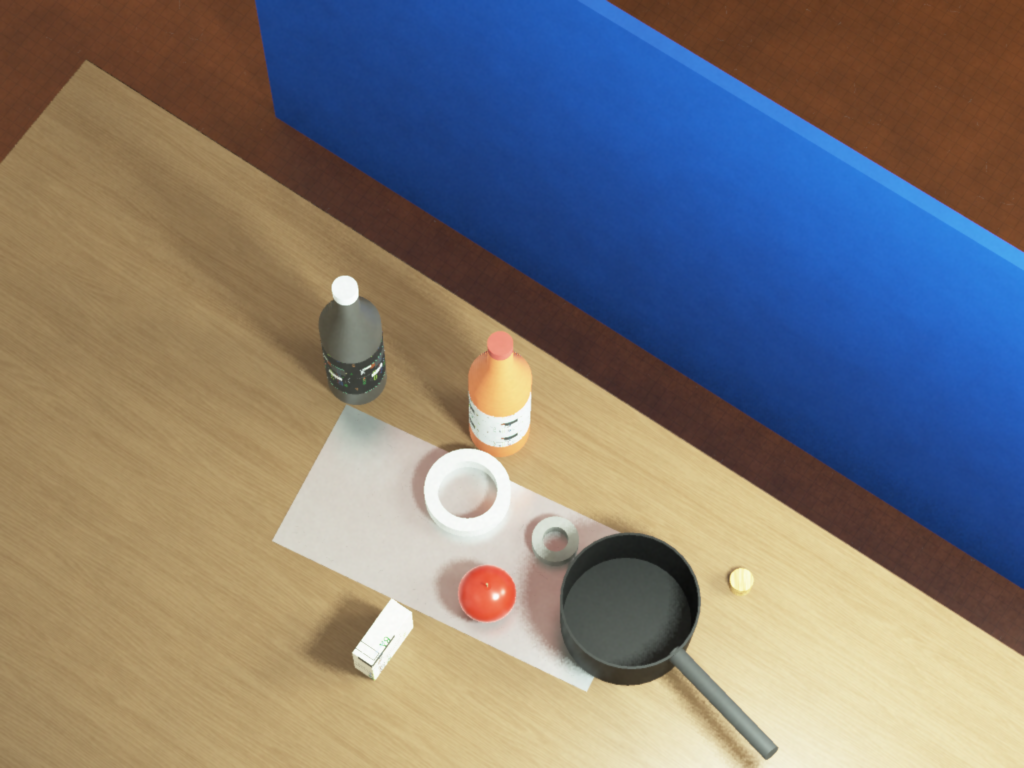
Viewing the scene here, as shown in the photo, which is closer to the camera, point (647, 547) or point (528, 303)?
point (647, 547)

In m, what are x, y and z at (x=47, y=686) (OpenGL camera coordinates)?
(-0.568, -0.370, -3.194)

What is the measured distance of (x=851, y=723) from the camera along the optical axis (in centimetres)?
318.5

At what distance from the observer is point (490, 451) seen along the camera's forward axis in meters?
3.285

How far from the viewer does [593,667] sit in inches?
124.32

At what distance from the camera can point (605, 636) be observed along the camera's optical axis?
3216 mm

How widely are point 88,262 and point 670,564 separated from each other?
854 millimetres

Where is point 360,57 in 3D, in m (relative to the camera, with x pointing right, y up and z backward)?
(-0.225, 0.484, -3.872)

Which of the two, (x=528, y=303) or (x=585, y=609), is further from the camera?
(x=528, y=303)

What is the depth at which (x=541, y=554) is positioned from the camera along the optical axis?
10.617 ft

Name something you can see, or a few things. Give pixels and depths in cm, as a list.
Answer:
- box (382, 639): 314.1 cm

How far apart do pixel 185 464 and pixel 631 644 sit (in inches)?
23.86

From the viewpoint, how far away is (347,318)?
10.178 feet

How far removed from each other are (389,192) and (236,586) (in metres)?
1.179

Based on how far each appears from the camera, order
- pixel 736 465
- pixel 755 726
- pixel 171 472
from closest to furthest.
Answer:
pixel 755 726
pixel 171 472
pixel 736 465

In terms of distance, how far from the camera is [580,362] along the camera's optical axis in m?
4.165

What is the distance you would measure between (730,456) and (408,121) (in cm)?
73.2

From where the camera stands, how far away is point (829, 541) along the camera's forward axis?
3.265m
